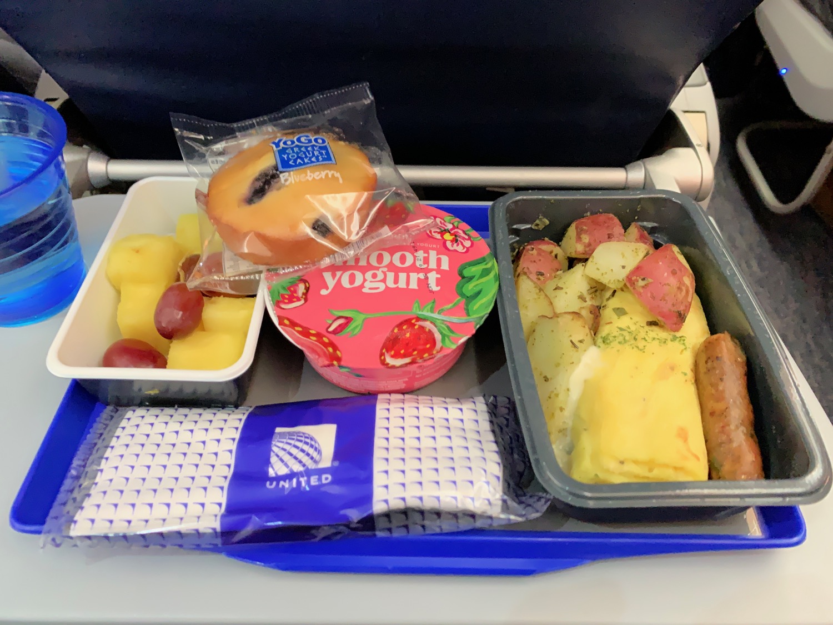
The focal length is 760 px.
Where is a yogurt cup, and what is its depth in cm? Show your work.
Position in the image: (391, 309)
Edge pixels: (292, 343), (496, 273)
Size in pixels = √((496 − 292)² + (343 − 273)²) = 216 px
Real size ≈ 9.7 cm
Depth = focal length × real size / size in pixels = 760 × 9.7 / 216 = 34.1 cm
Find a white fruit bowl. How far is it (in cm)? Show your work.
Position in the image: (103, 326)
Edge pixels: (133, 186), (148, 404)
Size in pixels = √((148 − 133)² + (404 − 186)²) = 219 px
Real size ≈ 9.6 cm
Depth = focal length × real size / size in pixels = 760 × 9.6 / 219 = 33.3 cm
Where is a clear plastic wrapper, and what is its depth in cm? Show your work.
Position in the image: (297, 474)
Edge pixels: (60, 491), (526, 458)
Size in pixels = √((526 − 60)² + (491 − 458)²) = 467 px
Real size ≈ 18.7 cm
Depth = focal length × real size / size in pixels = 760 × 18.7 / 467 = 30.4 cm
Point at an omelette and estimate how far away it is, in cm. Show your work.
Position in the image: (640, 398)
Edge pixels: (633, 480), (643, 305)
Size in pixels = √((643 − 633)² + (480 − 305)²) = 175 px
Real size ≈ 7.1 cm
Depth = focal length × real size / size in pixels = 760 × 7.1 / 175 = 30.8 cm
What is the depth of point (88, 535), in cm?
29.1
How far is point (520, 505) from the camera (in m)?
0.30
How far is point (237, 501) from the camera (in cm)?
29.5
